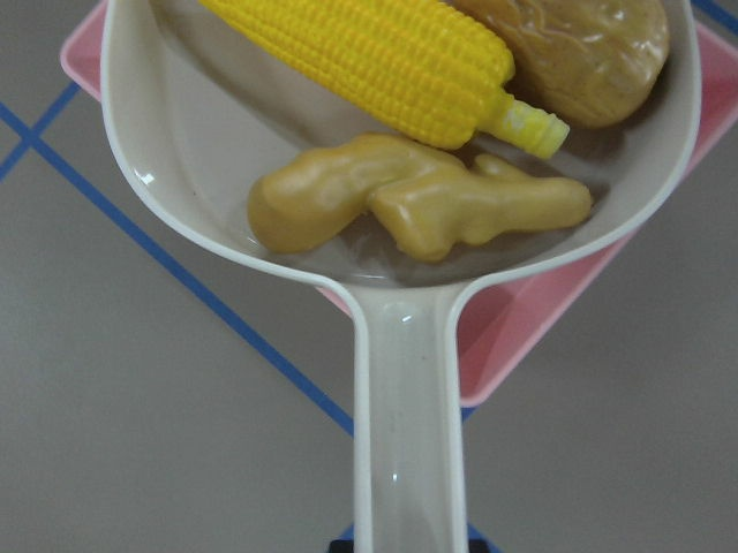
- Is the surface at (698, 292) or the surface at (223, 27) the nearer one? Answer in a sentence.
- Looking at the surface at (698, 292) and the surface at (223, 27), what sits nearer the lens is the surface at (223, 27).
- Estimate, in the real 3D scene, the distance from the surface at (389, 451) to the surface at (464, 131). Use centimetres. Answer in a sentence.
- A string stretched from the surface at (389, 451) to the surface at (464, 131) would measure 11 cm.
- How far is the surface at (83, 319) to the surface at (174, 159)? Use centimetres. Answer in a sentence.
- The 3D distance between the surface at (83, 319) and the surface at (174, 159) comes to 26 cm.
